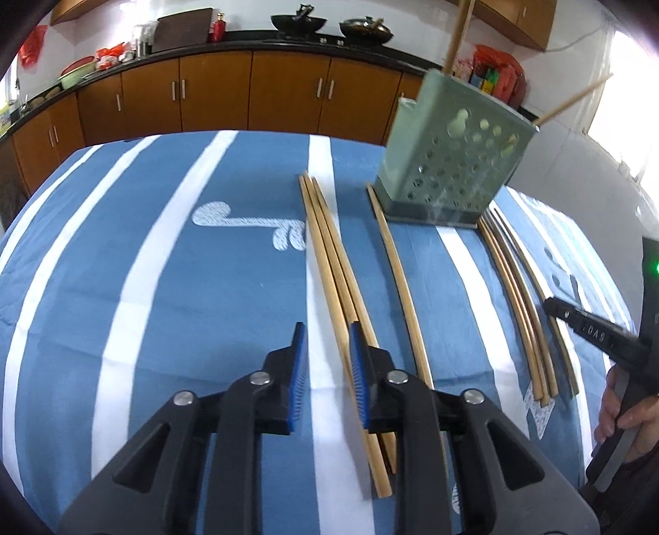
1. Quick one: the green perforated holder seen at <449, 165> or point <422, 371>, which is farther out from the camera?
The green perforated holder seen at <449, 165>.
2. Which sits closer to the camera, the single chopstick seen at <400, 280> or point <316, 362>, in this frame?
Point <316, 362>.
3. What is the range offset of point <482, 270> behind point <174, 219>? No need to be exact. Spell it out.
Three centimetres.
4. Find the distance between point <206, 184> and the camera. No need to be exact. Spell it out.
Twenty-two centimetres.
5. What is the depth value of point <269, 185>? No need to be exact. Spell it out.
Twenty-three centimetres.
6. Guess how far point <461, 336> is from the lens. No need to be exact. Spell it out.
Sixteen centimetres.
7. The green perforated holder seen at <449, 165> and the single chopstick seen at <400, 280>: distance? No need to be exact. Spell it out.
Eleven centimetres.
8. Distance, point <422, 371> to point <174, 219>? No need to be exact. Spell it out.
Twenty-two centimetres.
